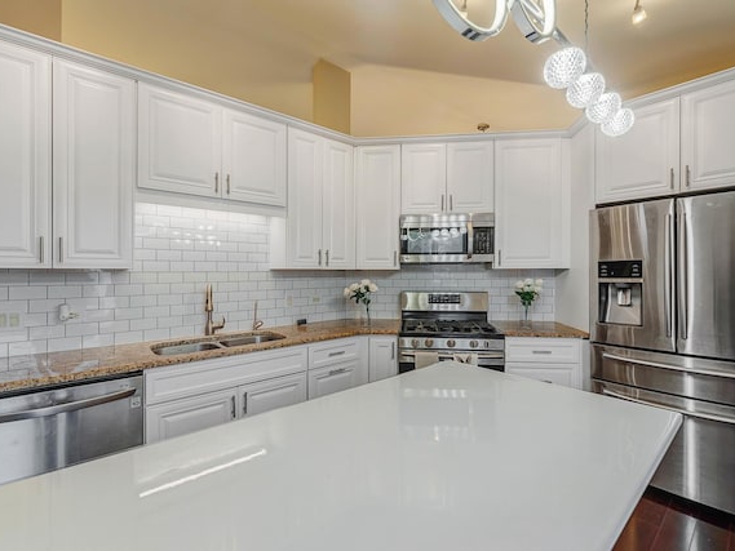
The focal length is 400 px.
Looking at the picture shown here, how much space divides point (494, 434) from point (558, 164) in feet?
9.20

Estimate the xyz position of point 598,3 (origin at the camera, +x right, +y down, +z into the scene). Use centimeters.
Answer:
(142, -167, 240)

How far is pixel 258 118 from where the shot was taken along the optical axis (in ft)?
9.27

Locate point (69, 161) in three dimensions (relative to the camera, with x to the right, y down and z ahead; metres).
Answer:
(-1.52, -0.58, 2.06)

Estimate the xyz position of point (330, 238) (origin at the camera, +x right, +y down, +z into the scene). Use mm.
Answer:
(-305, -311, 3287)

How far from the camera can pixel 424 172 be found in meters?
3.40

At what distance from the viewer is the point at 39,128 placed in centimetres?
197

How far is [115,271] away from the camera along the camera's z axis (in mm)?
2445

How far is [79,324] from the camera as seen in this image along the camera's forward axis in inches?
90.9

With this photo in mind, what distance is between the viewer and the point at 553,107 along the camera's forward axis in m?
4.32

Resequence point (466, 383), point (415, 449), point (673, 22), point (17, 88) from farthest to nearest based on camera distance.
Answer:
point (673, 22) → point (17, 88) → point (466, 383) → point (415, 449)

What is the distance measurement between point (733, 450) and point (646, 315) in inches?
32.3

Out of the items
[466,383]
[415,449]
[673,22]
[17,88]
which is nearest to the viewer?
[415,449]

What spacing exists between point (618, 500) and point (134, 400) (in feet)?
6.68

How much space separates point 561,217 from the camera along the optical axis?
3.20 metres

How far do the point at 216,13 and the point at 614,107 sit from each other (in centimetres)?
265

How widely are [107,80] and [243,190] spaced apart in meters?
0.92

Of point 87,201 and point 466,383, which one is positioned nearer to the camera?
point 466,383

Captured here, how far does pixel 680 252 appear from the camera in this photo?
7.57 feet

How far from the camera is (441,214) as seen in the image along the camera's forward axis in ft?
11.0

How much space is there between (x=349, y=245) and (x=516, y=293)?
152 centimetres

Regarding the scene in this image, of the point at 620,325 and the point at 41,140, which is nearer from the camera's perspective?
the point at 41,140

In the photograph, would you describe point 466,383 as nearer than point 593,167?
Yes
